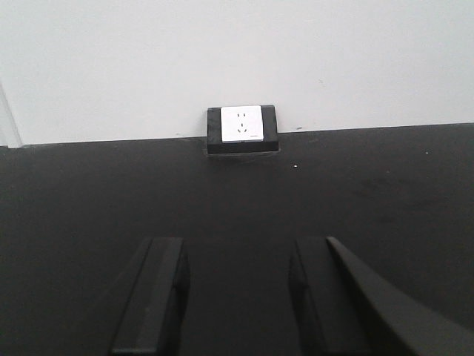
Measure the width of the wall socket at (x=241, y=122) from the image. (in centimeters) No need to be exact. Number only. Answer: 9
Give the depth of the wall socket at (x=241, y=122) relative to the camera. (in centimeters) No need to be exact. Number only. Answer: 76
